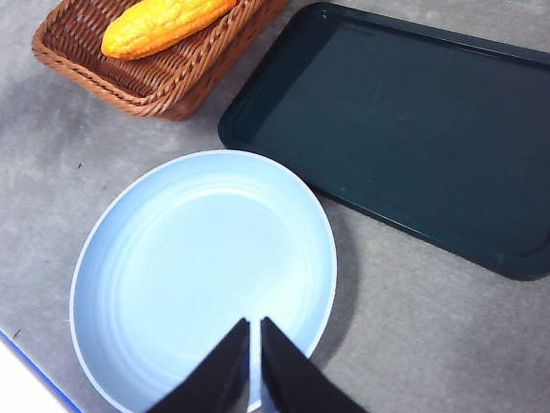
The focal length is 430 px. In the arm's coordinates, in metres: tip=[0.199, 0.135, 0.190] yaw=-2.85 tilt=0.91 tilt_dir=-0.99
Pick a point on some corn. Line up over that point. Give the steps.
Corn: pixel (151, 26)
Spot straight below the gripper: (343, 398)
Gap right in the image: about -0.136 m
Gap up in the image: about 0.312 m
Image right, in the arm's axes = (cos(yaw), sin(yaw)) = (cos(-2.85), sin(-2.85)) = (-0.958, -0.287)
Image up, in the arm's axes = (-sin(yaw), cos(yaw)) = (0.287, -0.958)
Move = gap right * image right + gap up * image up = -0.136 * (-0.958, -0.287) + 0.312 * (0.287, -0.958) = (0.220, -0.260) m
New position = tip + move = (0.199, 0.135) + (0.220, -0.260) = (0.419, -0.125) m
Length of the move = sqrt(0.220^2 + (-0.260)^2) = 0.341 m
Lined up to begin with (within 0.02 m)? 0.341 >= 0.02, so no
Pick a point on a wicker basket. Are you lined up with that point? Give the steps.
Wicker basket: pixel (153, 76)
Spot straight below the gripper: (343, 398)
Gap right in the image: about -0.149 m
Gap up in the image: about 0.285 m
Image right, in the arm's axes = (cos(yaw), sin(yaw)) = (cos(-2.85), sin(-2.85)) = (-0.958, -0.287)
Image up, in the arm's axes = (-sin(yaw), cos(yaw)) = (0.287, -0.958)
Move = gap right * image right + gap up * image up = -0.149 * (-0.958, -0.287) + 0.285 * (0.287, -0.958) = (0.225, -0.230) m
New position = tip + move = (0.199, 0.135) + (0.225, -0.230) = (0.424, -0.095) m
Length of the move = sqrt(0.225^2 + (-0.230)^2) = 0.322 m
Lined up (within 0.02 m)? 0.322 >= 0.02, so no
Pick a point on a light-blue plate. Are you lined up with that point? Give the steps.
Light-blue plate: pixel (217, 238)
Spot straight below the gripper: (343, 398)
Gap right in the image: about -0.085 m
Gap up in the image: about 0.116 m
Image right, in the arm's axes = (cos(yaw), sin(yaw)) = (cos(-2.85), sin(-2.85)) = (-0.958, -0.287)
Image up, in the arm's axes = (-sin(yaw), cos(yaw)) = (0.287, -0.958)
Move = gap right * image right + gap up * image up = -0.085 * (-0.958, -0.287) + 0.116 * (0.287, -0.958) = (0.115, -0.087) m
New position = tip + move = (0.199, 0.135) + (0.115, -0.087) = (0.314, 0.048) m
Length of the move = sqrt(0.115^2 + (-0.087)^2) = 0.144 m
Lined up (within 0.02 m)? 0.144 >= 0.02, so no
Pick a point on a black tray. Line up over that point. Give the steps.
Black tray: pixel (418, 124)
Spot straight below the gripper: (343, 398)
Gap right in the image: about 0.072 m
Gap up in the image: about 0.185 m
Image right, in the arm's axes = (cos(yaw), sin(yaw)) = (cos(-2.85), sin(-2.85)) = (-0.958, -0.287)
Image up, in the arm's axes = (-sin(yaw), cos(yaw)) = (0.287, -0.958)
Move = gap right * image right + gap up * image up = 0.072 * (-0.958, -0.287) + 0.185 * (0.287, -0.958) = (-0.016, -0.198) m
New position = tip + move = (0.199, 0.135) + (-0.016, -0.198) = (0.183, -0.063) m
Length of the move = sqrt((-0.016)^2 + (-0.198)^2) = 0.199 m
Lined up to begin with (within 0.02 m)? 0.199 >= 0.02, so no
